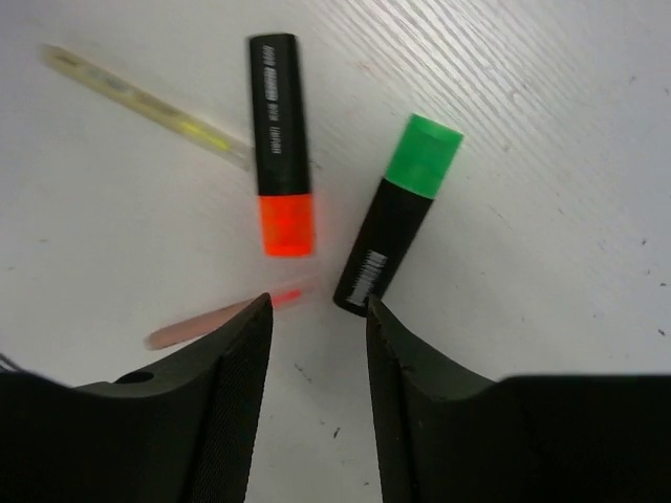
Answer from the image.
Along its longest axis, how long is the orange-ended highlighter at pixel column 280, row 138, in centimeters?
Around 10 centimeters long.
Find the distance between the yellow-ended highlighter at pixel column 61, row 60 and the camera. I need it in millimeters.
The depth is 208 millimeters.
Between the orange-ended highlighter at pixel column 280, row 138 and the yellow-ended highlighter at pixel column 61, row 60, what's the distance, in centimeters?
It comes to 12 centimeters.
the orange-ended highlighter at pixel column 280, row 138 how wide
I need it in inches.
About 1 inch.
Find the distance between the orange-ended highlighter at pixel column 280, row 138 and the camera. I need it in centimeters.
Around 19 centimeters.
